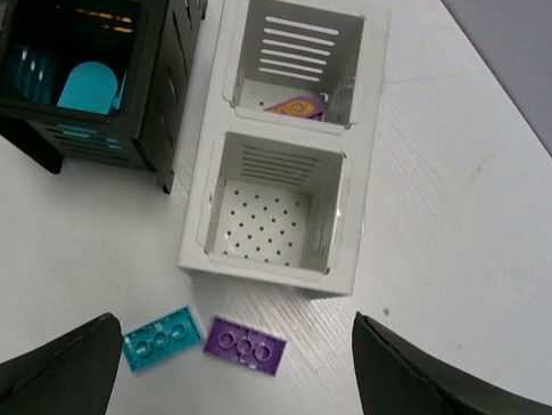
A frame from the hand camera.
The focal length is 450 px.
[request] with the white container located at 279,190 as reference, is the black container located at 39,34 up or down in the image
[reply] Up
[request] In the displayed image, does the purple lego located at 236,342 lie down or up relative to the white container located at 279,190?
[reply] Down
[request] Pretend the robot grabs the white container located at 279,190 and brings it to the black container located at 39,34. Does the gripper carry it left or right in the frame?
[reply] Left
